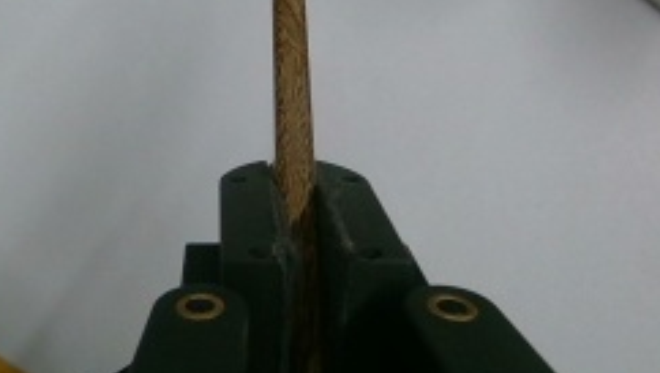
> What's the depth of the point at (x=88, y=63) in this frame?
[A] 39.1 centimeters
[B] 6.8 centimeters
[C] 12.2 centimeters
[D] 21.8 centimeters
[D]
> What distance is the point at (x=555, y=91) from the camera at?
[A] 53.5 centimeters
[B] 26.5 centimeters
[B]
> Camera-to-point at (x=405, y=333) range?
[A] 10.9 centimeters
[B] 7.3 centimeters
[B]
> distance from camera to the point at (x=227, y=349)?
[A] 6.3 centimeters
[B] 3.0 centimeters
[A]
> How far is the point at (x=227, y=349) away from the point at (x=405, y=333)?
2.2 centimeters.
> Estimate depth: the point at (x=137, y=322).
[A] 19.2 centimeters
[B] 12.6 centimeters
[A]
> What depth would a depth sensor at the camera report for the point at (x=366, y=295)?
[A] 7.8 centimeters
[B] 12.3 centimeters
[A]
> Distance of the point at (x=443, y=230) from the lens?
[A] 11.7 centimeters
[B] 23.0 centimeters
[B]
